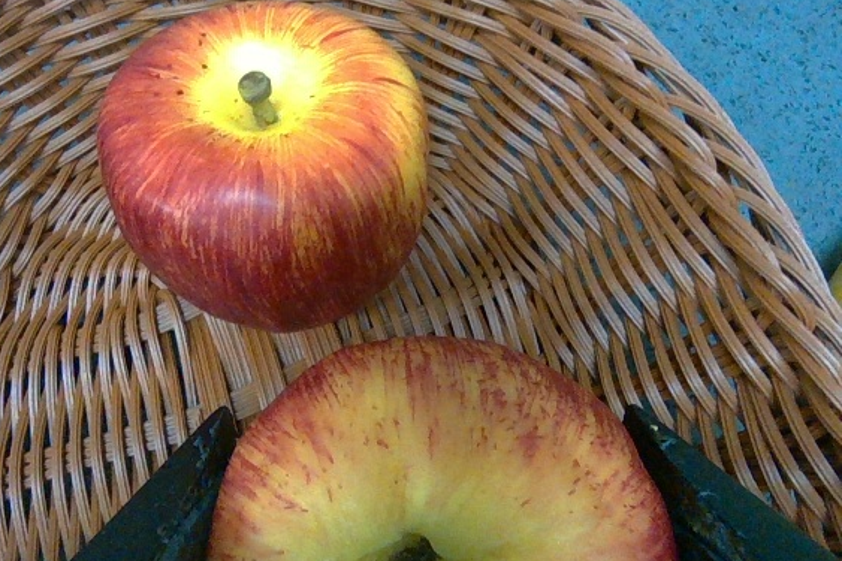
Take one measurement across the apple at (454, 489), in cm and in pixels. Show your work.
Real size ≈ 5.5 cm
Opposite edges: (220, 489), (657, 489)
Size in pixels = 657 − 220 = 437 px
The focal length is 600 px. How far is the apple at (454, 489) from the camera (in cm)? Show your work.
Distance = focal length × real size ÷ size in pixels = 600 × 5.5 ÷ 437 = 7.6 cm
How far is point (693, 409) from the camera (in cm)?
14.1
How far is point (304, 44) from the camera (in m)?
0.120
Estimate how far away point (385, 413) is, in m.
0.073
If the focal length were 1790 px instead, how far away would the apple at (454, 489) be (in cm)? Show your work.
Distance = focal length × real size ÷ size in pixels = 1790 × 5.5 ÷ 437 = 22.5 cm
